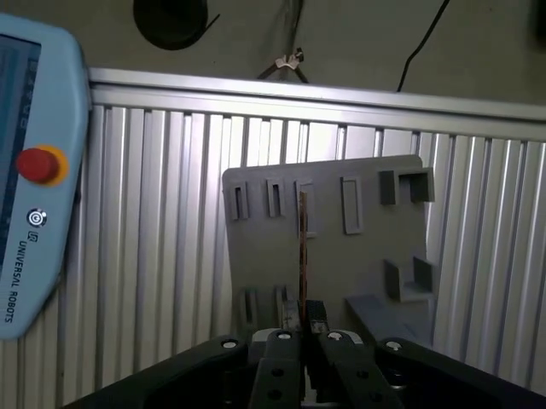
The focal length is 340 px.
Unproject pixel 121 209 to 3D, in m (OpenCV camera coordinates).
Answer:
(-0.154, 0.001, 0.340)

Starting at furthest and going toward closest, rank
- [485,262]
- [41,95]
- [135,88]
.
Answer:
1. [485,262]
2. [135,88]
3. [41,95]

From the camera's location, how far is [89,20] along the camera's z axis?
107.8 centimetres

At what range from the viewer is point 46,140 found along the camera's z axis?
0.299 meters

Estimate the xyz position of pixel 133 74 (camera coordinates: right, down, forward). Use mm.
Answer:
(-138, -132, 329)

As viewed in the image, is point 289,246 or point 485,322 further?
point 485,322

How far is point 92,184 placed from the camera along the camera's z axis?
335 mm

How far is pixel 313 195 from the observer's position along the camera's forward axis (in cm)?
33.5

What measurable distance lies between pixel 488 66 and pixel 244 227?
124.9cm

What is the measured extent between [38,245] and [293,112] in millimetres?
273

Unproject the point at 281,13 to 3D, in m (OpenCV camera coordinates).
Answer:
(0.025, -0.642, 1.100)

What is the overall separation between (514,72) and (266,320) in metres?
1.329

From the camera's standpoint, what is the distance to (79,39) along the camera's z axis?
3.547ft

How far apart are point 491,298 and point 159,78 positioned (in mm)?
422

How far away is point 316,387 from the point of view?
0.374 ft

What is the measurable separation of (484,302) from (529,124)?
19.7 centimetres

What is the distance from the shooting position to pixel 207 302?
1.153 feet

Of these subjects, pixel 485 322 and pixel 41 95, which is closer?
pixel 41 95

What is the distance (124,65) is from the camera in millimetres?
1094

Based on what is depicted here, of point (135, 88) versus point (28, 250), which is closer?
point (28, 250)

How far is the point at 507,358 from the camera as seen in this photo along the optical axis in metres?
0.374

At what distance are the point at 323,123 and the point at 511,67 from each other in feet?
3.971

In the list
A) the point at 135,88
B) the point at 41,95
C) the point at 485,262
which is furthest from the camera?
the point at 485,262
